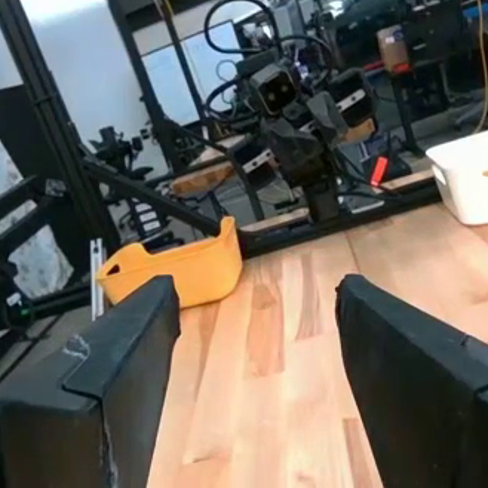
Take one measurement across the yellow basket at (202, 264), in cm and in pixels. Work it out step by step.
Actual span ~ 19.5 cm
Edge pixels: (106, 291), (238, 253)
Span in the image = sqrt((238 - 106)**2 + (291 - 253)**2) = 137 px
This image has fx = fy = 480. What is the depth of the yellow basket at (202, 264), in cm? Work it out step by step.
Depth = focal length * actual span / span in the image = 480 * 19.5 / 137 = 68.3 cm
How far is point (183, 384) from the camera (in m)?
0.492
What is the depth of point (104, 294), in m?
0.750
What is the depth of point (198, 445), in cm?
39.9
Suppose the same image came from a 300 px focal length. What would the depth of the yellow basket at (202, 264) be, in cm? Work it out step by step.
Depth = focal length * actual span / span in the image = 300 * 19.5 / 137 = 42.7 cm
